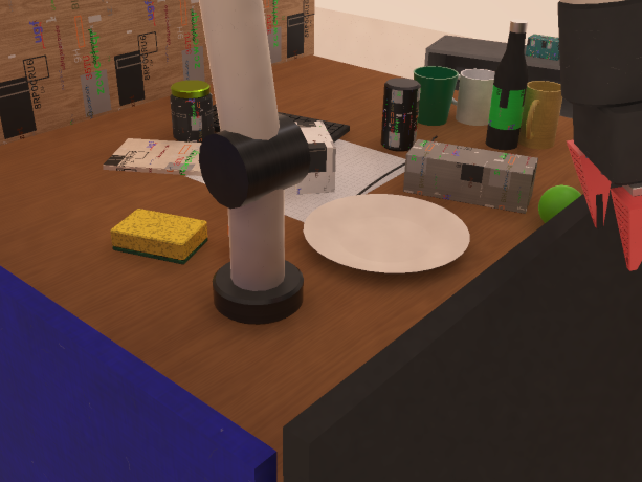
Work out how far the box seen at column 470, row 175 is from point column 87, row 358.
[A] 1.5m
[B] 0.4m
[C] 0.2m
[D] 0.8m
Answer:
[D]
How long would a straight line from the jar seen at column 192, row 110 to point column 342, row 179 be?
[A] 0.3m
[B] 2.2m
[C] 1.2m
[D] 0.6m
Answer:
[A]
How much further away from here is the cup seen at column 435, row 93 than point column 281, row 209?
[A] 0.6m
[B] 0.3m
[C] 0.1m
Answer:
[A]
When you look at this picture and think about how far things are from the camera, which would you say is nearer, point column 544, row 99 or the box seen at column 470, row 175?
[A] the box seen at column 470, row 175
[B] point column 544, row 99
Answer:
[A]
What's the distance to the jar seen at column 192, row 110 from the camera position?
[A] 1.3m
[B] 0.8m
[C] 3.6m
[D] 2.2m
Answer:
[A]
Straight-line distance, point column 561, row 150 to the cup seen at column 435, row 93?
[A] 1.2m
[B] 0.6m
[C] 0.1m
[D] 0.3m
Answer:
[D]
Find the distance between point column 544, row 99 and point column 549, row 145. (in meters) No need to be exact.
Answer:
0.1m
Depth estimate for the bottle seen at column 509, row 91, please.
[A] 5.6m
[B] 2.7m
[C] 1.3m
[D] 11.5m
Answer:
[C]
